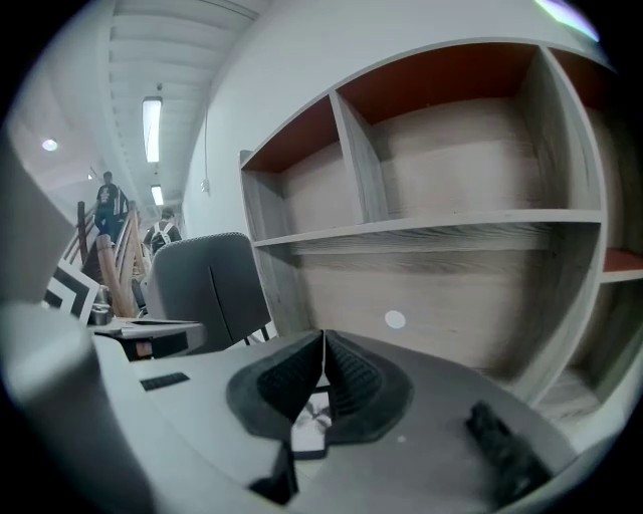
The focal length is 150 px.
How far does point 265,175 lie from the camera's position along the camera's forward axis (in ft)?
1.325

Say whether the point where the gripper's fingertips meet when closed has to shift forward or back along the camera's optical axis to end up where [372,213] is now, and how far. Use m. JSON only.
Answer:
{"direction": "forward", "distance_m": 0.102}

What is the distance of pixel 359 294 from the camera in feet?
1.216

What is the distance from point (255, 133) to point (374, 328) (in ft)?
2.718

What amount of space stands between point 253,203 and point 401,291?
0.428m

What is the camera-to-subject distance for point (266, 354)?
0.070m

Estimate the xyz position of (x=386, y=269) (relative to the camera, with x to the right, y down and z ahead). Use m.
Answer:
(0.133, 0.027, 0.312)

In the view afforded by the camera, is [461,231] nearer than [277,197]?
Yes

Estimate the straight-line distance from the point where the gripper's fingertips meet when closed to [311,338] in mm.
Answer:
11

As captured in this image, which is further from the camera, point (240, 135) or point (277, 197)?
point (240, 135)

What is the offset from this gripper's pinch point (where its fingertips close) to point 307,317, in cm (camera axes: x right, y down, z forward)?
(-5.3, 16.8, 42.0)

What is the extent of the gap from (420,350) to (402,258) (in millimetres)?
234

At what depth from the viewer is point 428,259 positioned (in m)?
0.254

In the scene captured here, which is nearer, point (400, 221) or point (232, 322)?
point (400, 221)

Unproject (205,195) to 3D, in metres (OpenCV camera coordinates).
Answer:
(-1.101, -0.573, 1.134)

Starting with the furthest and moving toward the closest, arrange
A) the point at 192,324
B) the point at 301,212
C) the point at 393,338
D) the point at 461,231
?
the point at 301,212
the point at 393,338
the point at 461,231
the point at 192,324

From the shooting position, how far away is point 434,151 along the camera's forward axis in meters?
0.199

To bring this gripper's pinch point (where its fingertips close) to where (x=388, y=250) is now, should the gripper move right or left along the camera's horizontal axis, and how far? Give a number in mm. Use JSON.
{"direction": "right", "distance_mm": 135}

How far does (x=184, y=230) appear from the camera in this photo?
2771mm

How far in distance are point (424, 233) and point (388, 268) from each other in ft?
0.347

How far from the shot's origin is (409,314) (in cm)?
29.9

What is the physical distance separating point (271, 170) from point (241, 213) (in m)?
0.397

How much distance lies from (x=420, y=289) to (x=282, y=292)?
1.216 ft

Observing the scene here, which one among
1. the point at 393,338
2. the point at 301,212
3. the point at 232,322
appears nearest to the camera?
the point at 393,338

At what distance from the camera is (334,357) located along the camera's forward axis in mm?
92

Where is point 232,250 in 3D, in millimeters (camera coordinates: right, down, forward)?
(-296, -21, 444)

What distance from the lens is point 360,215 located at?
0.602 ft
